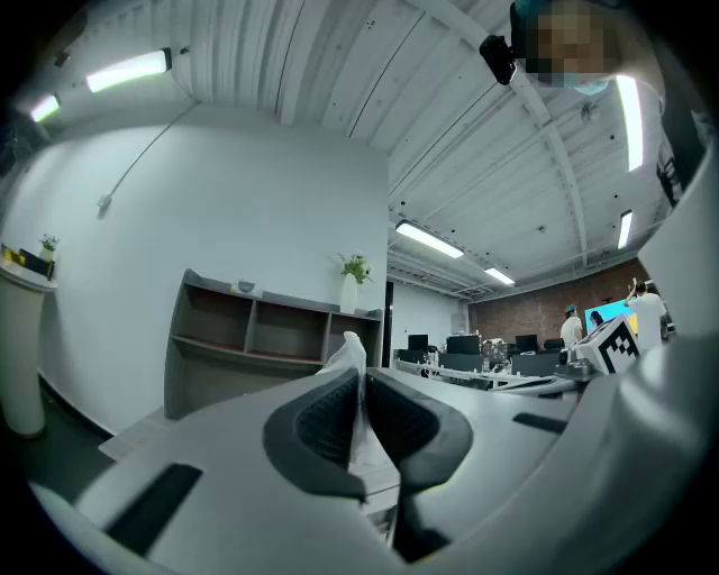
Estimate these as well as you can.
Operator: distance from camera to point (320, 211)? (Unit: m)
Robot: 0.943 m from the camera.
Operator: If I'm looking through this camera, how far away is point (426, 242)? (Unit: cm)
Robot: Roughly 209.5 cm.
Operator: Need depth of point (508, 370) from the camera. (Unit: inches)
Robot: 68.4 in, roughly.
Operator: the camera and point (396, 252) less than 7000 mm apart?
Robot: Yes.
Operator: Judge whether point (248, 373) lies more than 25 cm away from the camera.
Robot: Yes.
